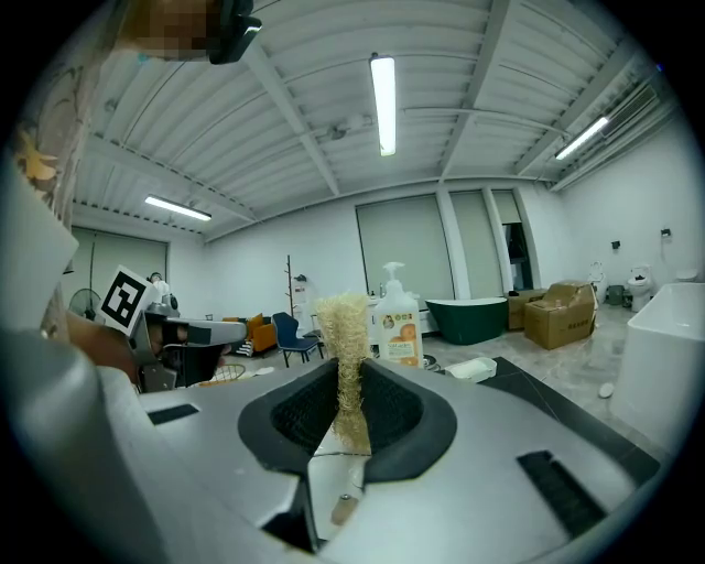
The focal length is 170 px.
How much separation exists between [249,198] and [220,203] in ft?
1.866

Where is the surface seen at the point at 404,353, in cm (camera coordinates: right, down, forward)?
(11.4, 16.2, 33.4)

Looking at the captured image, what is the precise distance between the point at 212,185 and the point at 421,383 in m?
3.592

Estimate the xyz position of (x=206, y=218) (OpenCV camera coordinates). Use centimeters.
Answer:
(-267.3, -109.8, 239.5)

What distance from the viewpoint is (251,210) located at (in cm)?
327.1

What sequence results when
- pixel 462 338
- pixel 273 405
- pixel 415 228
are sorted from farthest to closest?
1. pixel 415 228
2. pixel 462 338
3. pixel 273 405

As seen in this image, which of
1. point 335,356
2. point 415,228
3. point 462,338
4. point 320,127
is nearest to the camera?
point 335,356

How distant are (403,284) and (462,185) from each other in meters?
2.395

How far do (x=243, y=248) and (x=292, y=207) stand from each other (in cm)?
157.7

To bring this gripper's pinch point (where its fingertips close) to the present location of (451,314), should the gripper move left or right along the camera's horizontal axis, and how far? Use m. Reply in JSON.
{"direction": "right", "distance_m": 1.436}

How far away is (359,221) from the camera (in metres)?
3.216

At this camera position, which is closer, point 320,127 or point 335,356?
point 335,356

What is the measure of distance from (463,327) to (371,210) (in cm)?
262.9

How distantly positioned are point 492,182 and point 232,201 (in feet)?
17.716

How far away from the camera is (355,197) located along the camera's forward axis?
3.182 metres

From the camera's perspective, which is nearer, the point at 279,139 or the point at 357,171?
the point at 279,139

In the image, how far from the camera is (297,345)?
1970 mm

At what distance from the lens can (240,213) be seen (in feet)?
9.729

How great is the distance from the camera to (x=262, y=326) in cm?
281.5

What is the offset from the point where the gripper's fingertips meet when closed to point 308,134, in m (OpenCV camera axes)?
(-0.498, -1.742, 1.467)

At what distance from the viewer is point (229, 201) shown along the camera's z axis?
8.733 feet

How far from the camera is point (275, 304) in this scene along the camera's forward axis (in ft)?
10.893

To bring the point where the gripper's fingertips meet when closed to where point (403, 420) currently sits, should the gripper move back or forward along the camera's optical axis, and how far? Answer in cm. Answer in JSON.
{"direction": "back", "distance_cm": 5.0}

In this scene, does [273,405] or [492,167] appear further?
[492,167]

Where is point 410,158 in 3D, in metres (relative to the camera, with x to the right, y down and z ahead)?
(0.986, -2.036, 2.380)

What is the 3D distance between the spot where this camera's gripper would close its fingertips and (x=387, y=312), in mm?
262

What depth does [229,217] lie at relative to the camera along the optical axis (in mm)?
3241
